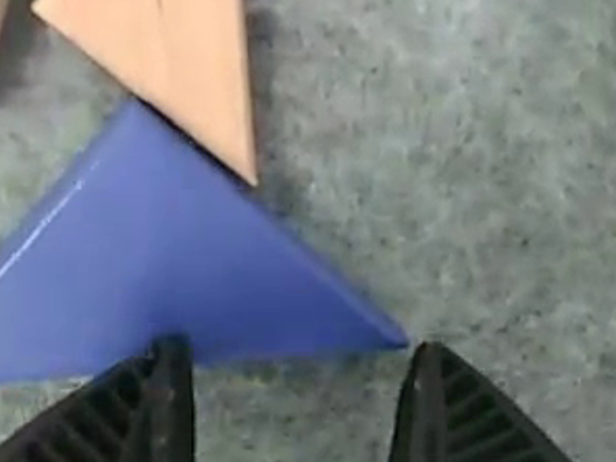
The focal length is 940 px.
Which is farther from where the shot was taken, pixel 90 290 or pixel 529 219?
pixel 529 219

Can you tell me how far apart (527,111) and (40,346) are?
0.071 m

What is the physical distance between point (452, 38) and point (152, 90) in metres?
0.041

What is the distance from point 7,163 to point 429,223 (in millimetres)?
57

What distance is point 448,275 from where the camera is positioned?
130 mm

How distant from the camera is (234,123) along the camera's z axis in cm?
11.3

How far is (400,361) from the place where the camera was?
0.430ft

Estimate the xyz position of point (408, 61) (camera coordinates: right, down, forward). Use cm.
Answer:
(1.3, -2.3, 12.5)

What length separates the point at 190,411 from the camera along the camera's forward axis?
113mm

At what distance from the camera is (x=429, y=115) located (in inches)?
4.97

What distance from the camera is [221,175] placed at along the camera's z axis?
11.2 centimetres

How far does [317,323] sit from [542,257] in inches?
1.38

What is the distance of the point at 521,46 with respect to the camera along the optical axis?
0.127 metres

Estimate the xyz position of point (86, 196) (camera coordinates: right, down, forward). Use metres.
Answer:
(-0.026, -0.004, 0.108)

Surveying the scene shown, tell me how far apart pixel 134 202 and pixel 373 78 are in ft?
0.121

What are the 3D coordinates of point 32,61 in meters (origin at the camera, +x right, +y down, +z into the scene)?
(-0.035, -0.022, 0.118)

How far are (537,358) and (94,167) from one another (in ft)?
0.221

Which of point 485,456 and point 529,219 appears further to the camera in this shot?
point 529,219

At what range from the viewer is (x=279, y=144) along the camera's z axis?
12.4 centimetres

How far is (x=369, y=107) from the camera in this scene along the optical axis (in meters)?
0.125
